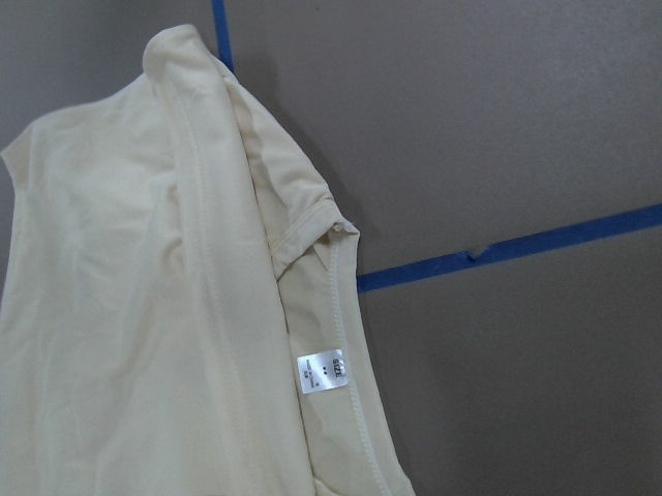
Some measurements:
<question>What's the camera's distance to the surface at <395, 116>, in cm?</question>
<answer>28.4 cm</answer>
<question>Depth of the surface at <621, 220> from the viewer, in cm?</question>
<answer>23.2 cm</answer>
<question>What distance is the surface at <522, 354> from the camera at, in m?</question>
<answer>0.238 m</answer>
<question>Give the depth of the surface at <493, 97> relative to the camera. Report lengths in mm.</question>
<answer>263 mm</answer>
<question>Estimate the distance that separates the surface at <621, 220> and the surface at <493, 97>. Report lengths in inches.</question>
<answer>3.6 in</answer>
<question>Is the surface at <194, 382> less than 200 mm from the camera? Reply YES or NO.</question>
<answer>NO</answer>
